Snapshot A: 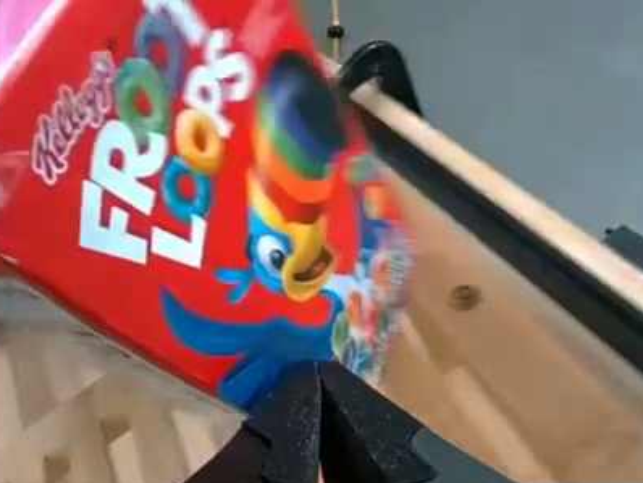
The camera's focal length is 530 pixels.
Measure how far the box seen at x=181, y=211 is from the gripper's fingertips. around 4.5 centimeters
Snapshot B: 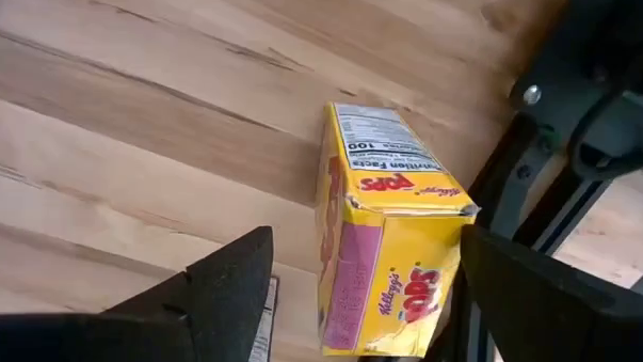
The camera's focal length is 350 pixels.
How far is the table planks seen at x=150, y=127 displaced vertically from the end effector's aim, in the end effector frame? 1.2 centimeters up
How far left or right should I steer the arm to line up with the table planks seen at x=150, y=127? 12.4 centimeters left
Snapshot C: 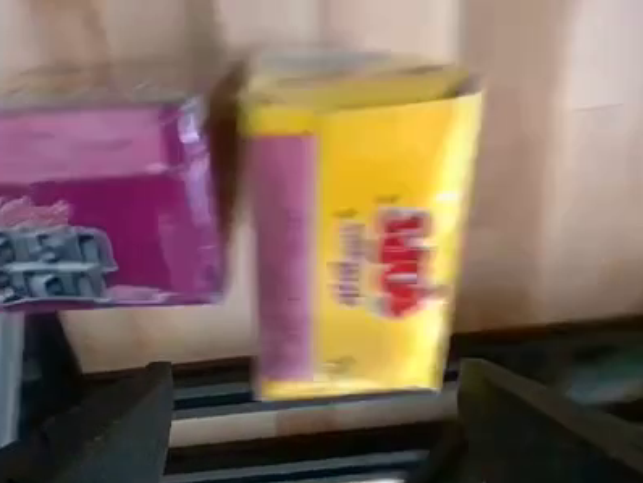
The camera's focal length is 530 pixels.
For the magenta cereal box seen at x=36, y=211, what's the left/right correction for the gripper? 5.3 centimeters left
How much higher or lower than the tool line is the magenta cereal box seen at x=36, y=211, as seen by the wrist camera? 3.6 centimeters up
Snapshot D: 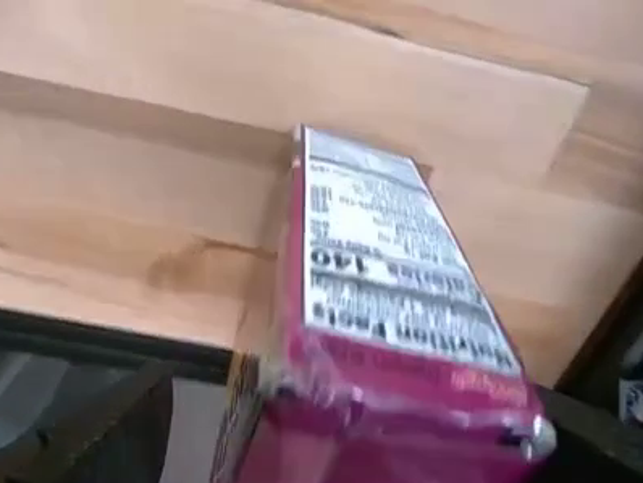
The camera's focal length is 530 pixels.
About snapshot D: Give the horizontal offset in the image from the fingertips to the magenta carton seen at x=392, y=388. 0.5 centimeters right
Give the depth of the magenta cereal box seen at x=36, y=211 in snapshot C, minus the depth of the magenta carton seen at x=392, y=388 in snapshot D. 3.0 centimeters
